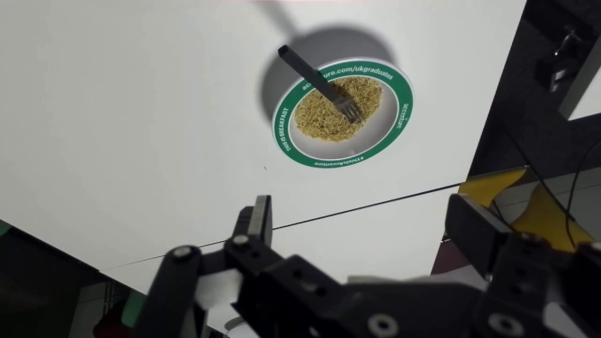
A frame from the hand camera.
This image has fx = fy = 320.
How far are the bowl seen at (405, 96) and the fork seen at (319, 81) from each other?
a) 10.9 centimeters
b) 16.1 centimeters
a)

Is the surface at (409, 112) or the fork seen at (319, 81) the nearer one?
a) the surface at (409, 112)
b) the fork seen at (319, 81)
b)

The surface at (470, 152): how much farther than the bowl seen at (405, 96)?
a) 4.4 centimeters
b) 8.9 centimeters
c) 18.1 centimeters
c)

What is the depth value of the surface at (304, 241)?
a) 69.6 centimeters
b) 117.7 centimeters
a)

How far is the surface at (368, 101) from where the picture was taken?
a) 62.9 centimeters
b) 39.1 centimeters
b)

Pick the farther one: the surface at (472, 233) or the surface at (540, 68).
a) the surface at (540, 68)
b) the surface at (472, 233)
a)

